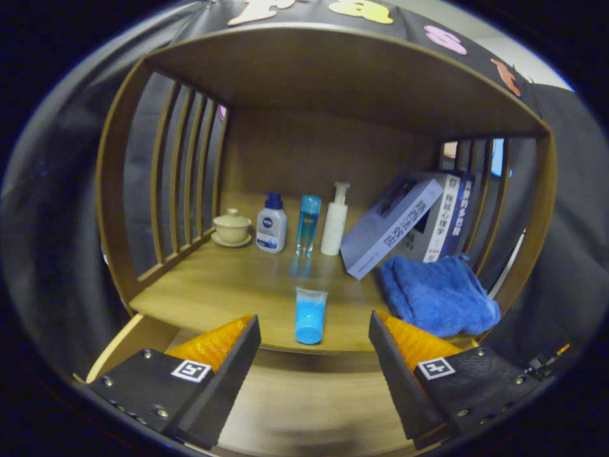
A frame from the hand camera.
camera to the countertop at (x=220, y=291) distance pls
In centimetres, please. 28.5cm
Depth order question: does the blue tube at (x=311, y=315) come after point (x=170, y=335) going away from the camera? No
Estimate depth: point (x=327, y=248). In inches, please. 18.4in
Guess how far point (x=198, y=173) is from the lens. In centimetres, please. 37.6cm
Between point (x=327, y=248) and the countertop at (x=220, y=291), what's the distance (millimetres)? 259mm
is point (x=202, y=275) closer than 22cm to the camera No
